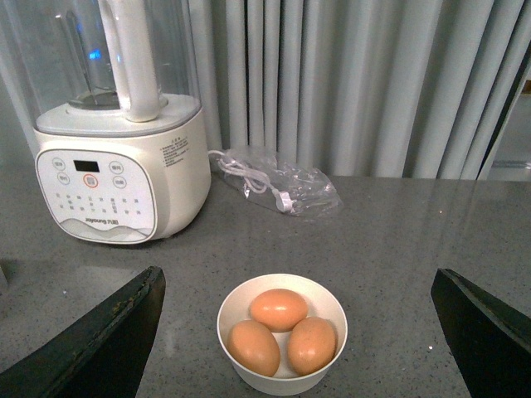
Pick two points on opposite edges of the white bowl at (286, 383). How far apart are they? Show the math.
Physical size ≈ 11.6 cm
Edge pixels: (243, 379), (315, 283)
Apparent size = √((315 - 243)² + (379 - 283)²) = 120 px
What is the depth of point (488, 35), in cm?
52.6
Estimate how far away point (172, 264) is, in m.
0.436
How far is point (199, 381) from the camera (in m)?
0.298
